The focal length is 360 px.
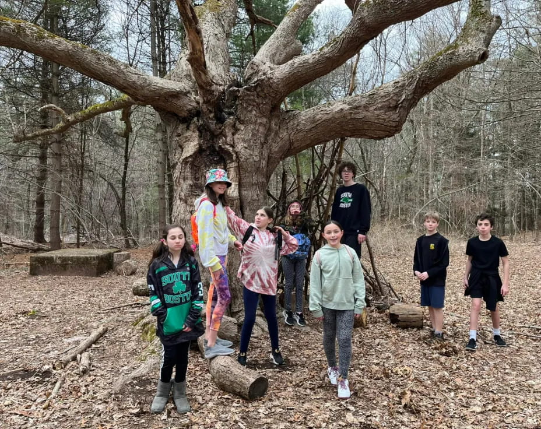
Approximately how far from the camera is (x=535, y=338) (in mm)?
4438

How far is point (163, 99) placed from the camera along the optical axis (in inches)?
161

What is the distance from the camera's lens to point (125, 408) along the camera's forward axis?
2.73m

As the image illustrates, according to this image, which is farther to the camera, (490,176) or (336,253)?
(490,176)

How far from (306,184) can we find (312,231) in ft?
2.70

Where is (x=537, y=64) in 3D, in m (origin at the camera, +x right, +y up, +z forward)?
(5.55, 3.12, 7.57)

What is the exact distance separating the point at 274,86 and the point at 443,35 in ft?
37.0

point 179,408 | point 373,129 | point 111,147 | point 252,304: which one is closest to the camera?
point 179,408

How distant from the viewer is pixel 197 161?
4.09 meters

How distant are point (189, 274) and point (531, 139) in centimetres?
996

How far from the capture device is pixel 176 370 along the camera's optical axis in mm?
2744

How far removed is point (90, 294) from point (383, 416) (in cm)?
567

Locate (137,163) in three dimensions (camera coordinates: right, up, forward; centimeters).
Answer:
(-868, 332, 2370)

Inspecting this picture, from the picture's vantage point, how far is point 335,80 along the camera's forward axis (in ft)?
46.8

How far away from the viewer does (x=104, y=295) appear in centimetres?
646

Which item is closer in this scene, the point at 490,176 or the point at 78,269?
the point at 78,269

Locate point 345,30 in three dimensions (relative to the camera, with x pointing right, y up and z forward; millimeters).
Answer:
(765, 1879, 3717)

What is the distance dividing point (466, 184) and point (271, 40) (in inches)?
609

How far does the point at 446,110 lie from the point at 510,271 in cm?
820

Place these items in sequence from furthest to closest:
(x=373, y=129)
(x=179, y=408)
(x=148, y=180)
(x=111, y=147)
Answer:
(x=148, y=180) > (x=111, y=147) > (x=373, y=129) > (x=179, y=408)

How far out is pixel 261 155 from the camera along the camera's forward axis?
4207 mm

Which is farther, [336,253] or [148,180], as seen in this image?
[148,180]

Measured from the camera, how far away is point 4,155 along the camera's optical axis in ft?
32.8
